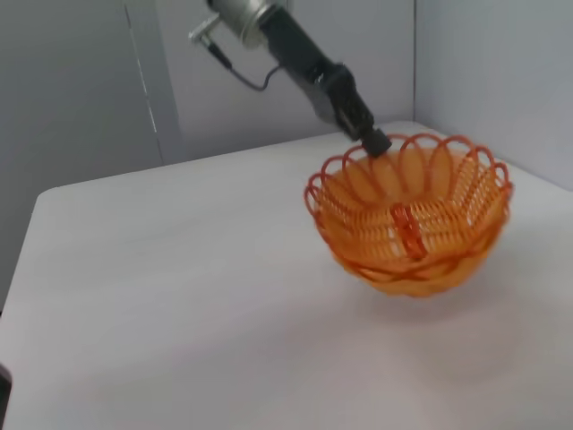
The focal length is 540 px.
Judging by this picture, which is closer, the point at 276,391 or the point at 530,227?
the point at 276,391

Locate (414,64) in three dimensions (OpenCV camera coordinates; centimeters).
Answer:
(20.4, -25.5, 91.4)

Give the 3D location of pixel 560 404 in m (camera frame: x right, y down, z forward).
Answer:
(0.163, 0.115, 0.333)

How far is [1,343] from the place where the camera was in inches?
17.87

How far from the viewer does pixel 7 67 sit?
38.25 inches

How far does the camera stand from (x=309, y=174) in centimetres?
73.8

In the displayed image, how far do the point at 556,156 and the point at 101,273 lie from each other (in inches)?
20.14

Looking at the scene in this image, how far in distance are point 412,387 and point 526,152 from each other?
423 millimetres

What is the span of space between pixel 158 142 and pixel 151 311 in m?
0.669

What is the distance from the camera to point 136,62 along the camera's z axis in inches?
39.91

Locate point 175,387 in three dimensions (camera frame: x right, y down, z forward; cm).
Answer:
(-8.2, 12.0, 38.4)

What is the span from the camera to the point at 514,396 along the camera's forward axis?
0.344 metres

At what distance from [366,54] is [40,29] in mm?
567

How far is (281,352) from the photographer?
406 millimetres

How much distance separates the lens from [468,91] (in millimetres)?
774

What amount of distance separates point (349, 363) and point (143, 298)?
8.17 inches

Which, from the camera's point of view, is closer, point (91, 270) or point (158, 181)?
point (91, 270)

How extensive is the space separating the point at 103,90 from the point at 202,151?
26.5cm

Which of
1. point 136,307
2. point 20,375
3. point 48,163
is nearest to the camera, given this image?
point 20,375

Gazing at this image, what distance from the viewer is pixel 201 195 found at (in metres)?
0.709

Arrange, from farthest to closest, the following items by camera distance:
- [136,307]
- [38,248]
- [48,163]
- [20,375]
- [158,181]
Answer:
[48,163], [158,181], [38,248], [136,307], [20,375]

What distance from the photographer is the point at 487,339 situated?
395mm

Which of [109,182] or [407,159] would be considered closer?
[407,159]
